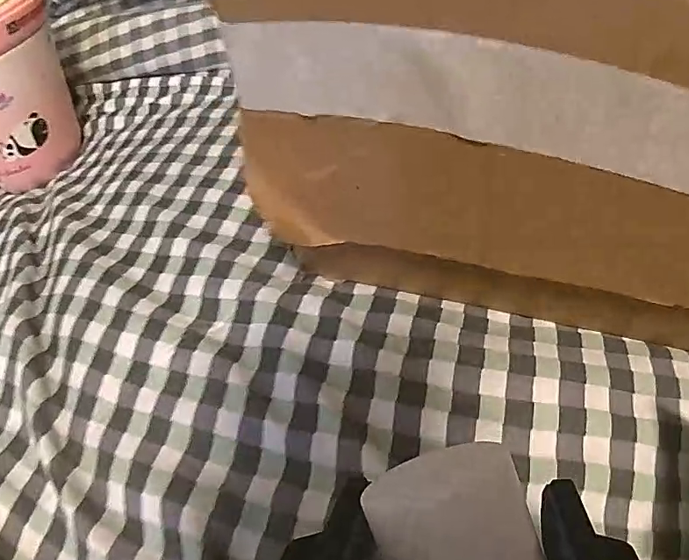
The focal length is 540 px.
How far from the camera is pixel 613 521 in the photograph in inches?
5.54

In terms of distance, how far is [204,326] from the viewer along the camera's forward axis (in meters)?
0.213

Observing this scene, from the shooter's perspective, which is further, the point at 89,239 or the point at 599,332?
the point at 89,239

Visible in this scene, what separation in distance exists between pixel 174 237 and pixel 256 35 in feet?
0.458

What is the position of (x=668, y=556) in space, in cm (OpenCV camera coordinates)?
(9.8, 8.5, 12.9)

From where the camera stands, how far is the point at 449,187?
0.149 meters

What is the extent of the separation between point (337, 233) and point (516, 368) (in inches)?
3.03

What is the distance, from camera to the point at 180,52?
353 mm

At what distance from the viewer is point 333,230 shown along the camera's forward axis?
0.179 metres

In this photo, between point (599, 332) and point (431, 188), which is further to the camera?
point (599, 332)

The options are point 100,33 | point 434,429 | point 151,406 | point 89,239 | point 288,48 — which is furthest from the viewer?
point 100,33

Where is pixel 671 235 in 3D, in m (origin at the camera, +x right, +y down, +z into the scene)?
(0.089, -0.015, 0.130)

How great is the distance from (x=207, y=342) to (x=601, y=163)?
0.153 meters

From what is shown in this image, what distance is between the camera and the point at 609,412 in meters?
0.162

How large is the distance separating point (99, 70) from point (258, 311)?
0.913ft

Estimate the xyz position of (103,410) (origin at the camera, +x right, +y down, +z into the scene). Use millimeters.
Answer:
(-95, 46, 190)

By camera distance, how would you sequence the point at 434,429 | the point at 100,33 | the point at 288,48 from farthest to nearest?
the point at 100,33, the point at 434,429, the point at 288,48

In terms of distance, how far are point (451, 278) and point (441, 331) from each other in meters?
0.020

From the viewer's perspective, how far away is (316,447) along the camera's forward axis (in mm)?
171

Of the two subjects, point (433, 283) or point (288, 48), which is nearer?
point (288, 48)

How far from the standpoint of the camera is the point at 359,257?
20.1 cm

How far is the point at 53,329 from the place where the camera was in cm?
21.8

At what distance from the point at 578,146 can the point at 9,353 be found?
0.768ft
